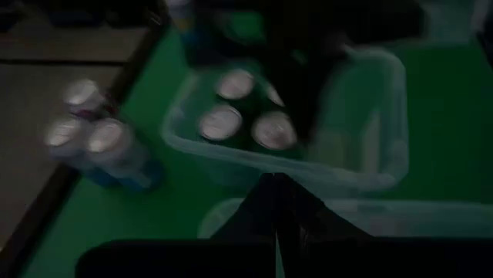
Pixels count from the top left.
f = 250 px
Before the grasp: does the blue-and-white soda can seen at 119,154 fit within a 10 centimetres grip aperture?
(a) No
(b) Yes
b
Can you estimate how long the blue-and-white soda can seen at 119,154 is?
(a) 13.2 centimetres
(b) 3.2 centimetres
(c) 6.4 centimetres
a
